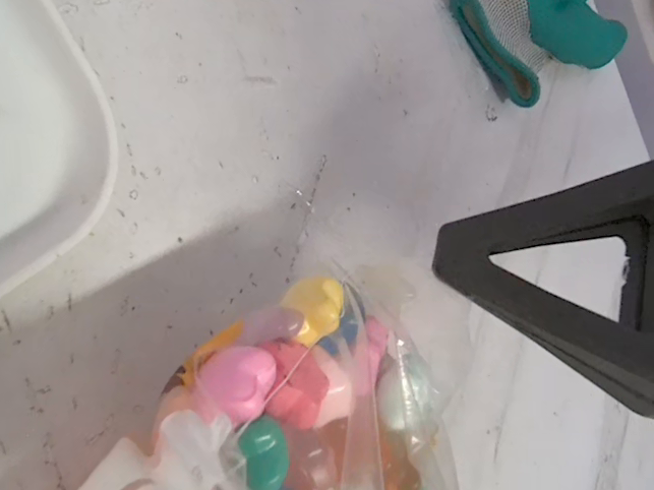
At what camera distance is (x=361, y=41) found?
11.77 inches

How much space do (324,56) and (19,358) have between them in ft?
0.542

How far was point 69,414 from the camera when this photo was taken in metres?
0.176

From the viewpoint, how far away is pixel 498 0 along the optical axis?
369 mm

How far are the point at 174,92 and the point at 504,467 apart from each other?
0.209 meters

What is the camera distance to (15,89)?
0.597 ft

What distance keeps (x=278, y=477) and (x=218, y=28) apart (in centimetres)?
14.6

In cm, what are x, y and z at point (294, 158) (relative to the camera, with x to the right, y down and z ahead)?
(-1.2, -2.9, 25.4)

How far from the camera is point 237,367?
6.71 inches

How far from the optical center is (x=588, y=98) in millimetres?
459

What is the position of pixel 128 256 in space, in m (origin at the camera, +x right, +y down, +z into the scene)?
(-0.058, 0.004, 0.198)

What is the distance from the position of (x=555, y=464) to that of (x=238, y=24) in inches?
9.60

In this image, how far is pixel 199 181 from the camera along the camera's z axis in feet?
0.727

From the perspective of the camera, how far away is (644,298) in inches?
7.68

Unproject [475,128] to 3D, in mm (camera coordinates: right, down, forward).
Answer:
(74, -54, 350)

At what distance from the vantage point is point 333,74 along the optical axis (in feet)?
0.923
